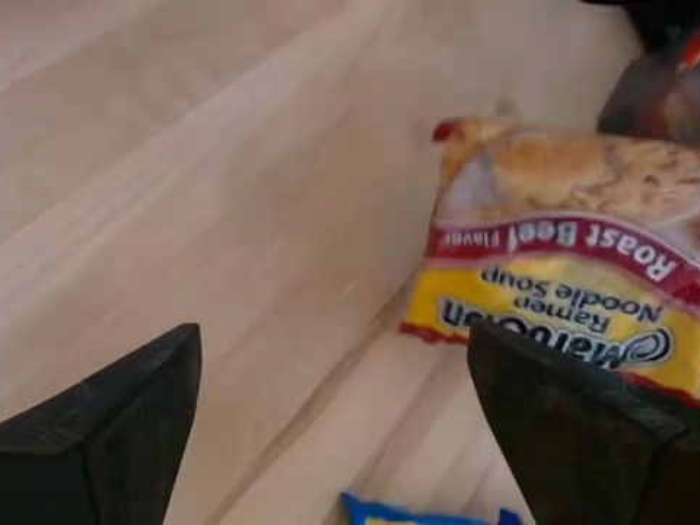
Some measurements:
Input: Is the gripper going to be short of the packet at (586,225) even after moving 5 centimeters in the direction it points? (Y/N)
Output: Y
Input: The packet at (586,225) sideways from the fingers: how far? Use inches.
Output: 4.2 inches to the right
